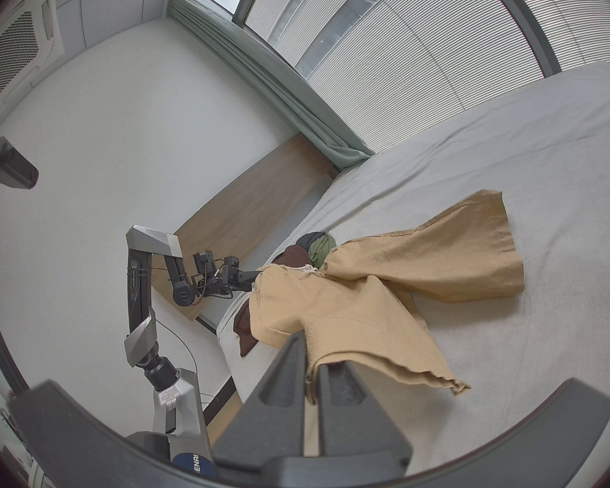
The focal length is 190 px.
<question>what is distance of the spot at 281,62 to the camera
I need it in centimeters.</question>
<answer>98.4 cm.</answer>
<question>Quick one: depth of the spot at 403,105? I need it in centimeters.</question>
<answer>90.6 cm.</answer>
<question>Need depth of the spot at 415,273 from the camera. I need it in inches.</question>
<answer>11.1 in.</answer>
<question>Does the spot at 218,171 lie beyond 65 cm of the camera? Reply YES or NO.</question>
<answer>YES.</answer>
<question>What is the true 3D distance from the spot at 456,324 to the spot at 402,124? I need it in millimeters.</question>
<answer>1252 mm.</answer>
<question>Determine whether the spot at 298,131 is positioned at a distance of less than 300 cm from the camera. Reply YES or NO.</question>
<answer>YES.</answer>
